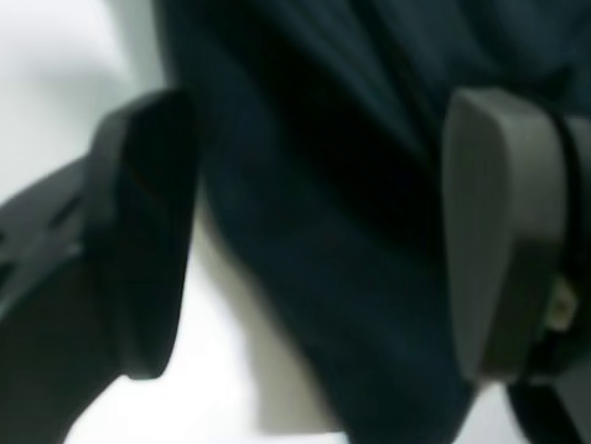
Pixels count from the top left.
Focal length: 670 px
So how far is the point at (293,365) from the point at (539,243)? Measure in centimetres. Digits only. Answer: 9
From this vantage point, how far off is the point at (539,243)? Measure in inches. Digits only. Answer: 3
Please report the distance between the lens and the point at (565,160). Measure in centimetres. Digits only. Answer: 8
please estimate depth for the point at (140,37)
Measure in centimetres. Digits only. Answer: 14
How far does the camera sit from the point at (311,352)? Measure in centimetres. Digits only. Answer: 16
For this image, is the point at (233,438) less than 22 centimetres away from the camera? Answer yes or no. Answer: Yes
